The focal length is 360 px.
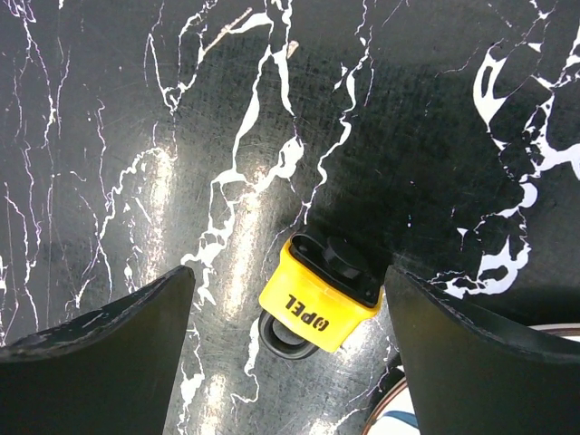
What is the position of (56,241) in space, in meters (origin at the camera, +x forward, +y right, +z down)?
(0.241, -0.162, 0.014)

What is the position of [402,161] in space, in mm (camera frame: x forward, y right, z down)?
(156, 48, -26)

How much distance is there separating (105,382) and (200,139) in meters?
0.135

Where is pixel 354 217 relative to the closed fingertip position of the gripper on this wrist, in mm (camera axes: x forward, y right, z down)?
(19, 31, -21)

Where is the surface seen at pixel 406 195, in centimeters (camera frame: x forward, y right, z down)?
(15.9, 5.0, -1.2)

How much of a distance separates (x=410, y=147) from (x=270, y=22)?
0.085 meters

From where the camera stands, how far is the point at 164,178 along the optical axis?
20.0cm

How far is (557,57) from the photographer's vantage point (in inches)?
5.11

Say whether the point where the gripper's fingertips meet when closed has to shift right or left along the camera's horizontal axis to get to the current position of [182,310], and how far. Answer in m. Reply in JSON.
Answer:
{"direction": "left", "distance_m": 0.040}

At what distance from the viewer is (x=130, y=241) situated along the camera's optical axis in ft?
0.717

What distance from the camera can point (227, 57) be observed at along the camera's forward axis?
0.172 meters

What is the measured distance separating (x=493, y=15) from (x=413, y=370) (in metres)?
0.133

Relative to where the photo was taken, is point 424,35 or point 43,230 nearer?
point 424,35

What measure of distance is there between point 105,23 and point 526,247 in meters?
0.236

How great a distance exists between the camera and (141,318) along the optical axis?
3.80 inches

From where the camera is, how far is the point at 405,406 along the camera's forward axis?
169 millimetres

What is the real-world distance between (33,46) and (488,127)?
9.93 inches

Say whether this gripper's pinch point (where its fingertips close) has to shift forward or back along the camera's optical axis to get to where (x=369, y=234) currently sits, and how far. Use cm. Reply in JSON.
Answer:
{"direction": "forward", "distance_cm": 1.9}

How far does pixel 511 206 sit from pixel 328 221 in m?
0.079

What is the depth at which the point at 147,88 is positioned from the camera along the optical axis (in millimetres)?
190

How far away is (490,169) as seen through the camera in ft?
0.477

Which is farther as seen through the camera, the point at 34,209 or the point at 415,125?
the point at 34,209

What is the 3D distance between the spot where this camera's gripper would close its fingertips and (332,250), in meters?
0.019

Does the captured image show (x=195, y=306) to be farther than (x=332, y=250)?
Yes

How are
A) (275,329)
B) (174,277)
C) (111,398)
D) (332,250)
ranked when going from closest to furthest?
(111,398) → (174,277) → (332,250) → (275,329)

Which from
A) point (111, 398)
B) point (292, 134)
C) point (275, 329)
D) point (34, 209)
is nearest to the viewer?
point (111, 398)

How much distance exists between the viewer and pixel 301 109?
0.166 m
